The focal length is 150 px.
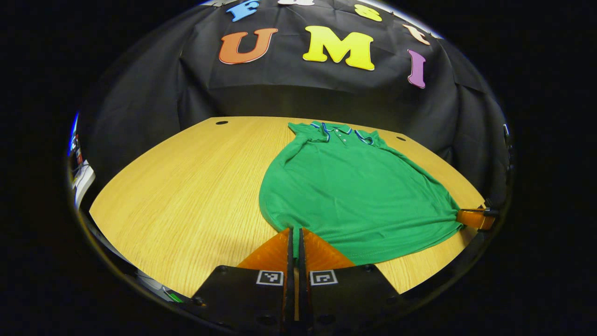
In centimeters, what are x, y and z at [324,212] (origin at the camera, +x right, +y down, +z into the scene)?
(3.6, 6.2, 18.9)

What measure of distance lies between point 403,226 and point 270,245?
180 millimetres

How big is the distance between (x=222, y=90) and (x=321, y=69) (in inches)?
18.78

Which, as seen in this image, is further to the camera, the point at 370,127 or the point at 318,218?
the point at 370,127

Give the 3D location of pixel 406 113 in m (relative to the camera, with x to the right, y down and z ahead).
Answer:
(0.584, -0.348, 0.580)

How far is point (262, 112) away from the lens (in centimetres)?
64.7

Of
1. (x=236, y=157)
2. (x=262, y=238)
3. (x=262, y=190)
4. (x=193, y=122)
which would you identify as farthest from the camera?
(x=193, y=122)

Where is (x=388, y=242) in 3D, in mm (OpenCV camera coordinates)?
(114, 101, 141)

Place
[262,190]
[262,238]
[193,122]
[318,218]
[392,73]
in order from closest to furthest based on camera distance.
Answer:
1. [262,238]
2. [318,218]
3. [262,190]
4. [392,73]
5. [193,122]

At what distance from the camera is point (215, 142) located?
36.0 cm

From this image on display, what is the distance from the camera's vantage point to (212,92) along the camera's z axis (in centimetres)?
55.8

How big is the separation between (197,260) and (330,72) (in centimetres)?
77.9

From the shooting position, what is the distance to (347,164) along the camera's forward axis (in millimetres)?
301

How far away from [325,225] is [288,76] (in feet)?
2.207

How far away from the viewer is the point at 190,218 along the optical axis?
15.1cm

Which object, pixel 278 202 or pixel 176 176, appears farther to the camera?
pixel 176 176

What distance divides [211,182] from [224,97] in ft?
1.985

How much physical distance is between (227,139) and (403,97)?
2.718 feet

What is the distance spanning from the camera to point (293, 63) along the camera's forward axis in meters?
0.507

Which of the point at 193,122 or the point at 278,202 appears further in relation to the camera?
the point at 193,122

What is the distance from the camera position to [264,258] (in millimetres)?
90

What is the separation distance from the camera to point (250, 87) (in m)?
0.562

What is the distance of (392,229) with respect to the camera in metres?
0.156
